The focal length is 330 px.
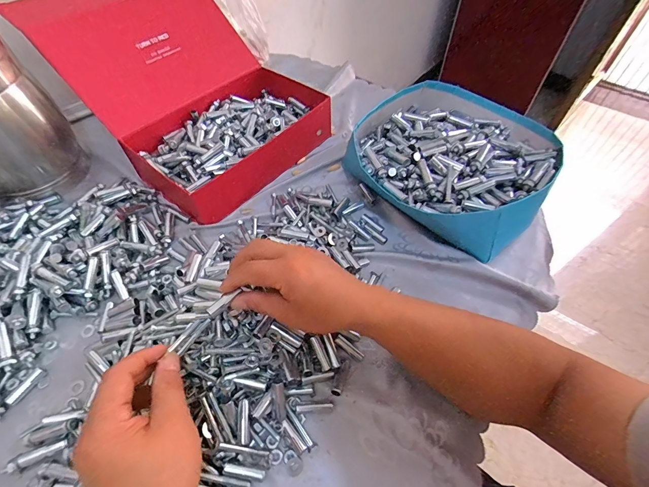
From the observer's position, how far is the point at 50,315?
40.4cm

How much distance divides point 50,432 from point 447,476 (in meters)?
0.396

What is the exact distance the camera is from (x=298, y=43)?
112.6 centimetres

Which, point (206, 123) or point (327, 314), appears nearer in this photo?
point (327, 314)

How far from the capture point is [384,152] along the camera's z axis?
48.7 centimetres

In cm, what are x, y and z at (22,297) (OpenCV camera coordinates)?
(-36.6, 6.6, 39.6)

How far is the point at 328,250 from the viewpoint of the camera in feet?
1.473

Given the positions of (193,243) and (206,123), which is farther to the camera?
(206,123)

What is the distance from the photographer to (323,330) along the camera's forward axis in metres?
0.313

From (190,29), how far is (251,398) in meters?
0.598

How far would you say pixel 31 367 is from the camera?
0.377 m

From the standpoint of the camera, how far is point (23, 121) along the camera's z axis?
469 millimetres

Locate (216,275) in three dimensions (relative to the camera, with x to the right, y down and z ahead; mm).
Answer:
(-127, 38, 387)

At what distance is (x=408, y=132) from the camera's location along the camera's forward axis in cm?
51.2

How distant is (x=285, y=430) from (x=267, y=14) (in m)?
1.117

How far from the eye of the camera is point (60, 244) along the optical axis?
439mm

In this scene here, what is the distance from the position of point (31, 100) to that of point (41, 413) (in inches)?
16.58

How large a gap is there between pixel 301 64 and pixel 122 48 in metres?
0.383

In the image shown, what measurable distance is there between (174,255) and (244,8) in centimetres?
53.3

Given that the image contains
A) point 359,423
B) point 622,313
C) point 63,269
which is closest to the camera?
point 359,423

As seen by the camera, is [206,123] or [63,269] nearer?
[63,269]

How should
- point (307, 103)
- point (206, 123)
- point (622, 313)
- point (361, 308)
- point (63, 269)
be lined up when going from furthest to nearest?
point (622, 313)
point (307, 103)
point (206, 123)
point (63, 269)
point (361, 308)

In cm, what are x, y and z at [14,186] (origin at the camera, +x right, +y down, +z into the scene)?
(-46.9, -8.6, 49.4)
